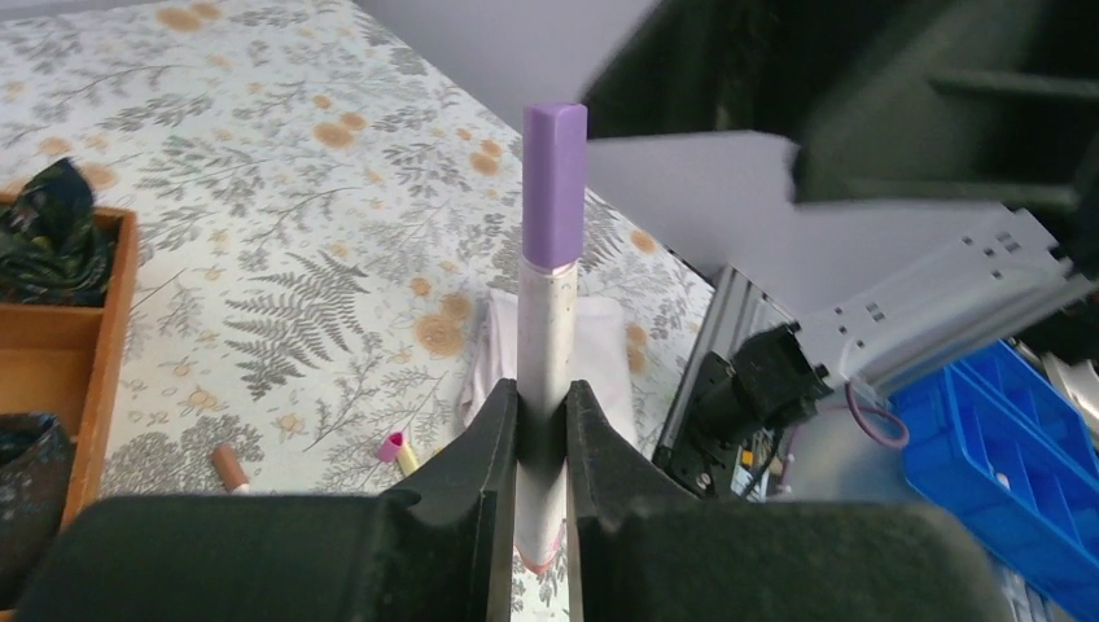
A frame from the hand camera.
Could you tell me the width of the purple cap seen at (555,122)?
Best guess: 1.2 centimetres.
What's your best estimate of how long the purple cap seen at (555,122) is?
Roughly 3.0 centimetres at its longest.
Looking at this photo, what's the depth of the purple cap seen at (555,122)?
Estimated at 9.9 centimetres.
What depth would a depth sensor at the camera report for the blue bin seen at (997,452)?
Around 81.0 centimetres.
